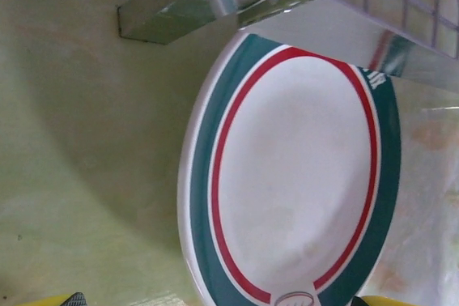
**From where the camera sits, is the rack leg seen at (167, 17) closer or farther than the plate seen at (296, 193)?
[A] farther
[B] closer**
[B]

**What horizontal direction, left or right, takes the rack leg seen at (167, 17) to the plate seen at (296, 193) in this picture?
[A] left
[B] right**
[B]

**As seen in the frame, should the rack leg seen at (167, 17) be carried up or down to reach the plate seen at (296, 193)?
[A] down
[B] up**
[A]

